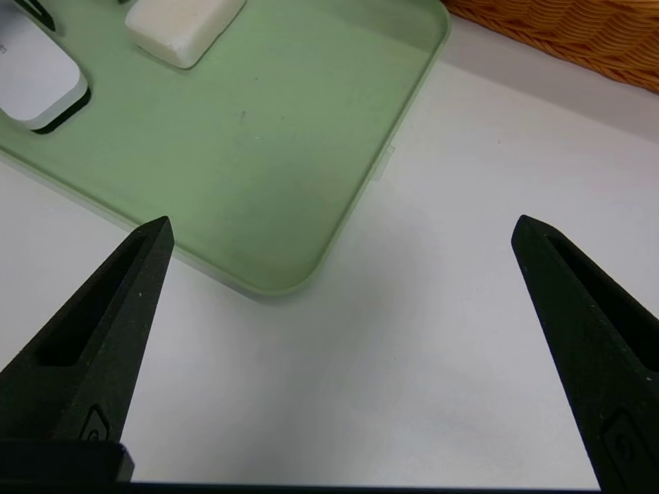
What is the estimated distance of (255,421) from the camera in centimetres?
26.4

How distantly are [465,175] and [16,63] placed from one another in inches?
13.02

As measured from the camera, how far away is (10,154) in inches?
12.61

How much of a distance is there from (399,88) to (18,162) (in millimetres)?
283

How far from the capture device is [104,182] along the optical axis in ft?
1.03

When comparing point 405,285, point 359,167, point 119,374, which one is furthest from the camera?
point 359,167

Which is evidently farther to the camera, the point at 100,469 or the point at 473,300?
the point at 473,300

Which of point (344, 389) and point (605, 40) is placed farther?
point (605, 40)

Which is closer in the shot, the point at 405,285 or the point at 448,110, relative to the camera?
the point at 405,285

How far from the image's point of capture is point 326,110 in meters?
0.33

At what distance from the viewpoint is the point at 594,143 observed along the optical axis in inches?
12.75

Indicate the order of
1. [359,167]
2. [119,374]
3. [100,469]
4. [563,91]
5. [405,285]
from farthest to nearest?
[563,91], [359,167], [405,285], [119,374], [100,469]

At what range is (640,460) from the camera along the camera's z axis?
2.87 inches

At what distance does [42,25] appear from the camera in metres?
0.36

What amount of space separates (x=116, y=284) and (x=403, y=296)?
220mm

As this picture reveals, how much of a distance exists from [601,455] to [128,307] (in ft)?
0.31

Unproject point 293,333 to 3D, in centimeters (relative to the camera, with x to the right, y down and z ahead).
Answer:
(-2.3, 5.4, 28.1)

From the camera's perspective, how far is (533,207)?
308 millimetres

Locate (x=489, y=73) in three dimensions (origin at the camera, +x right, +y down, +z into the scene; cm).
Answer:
(12.0, -13.1, 34.3)

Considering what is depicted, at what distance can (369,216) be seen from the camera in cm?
30.6

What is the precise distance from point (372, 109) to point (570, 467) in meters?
0.26

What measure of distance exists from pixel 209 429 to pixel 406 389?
0.397 ft

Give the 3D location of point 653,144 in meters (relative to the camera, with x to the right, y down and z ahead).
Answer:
(0.226, -0.072, 0.324)
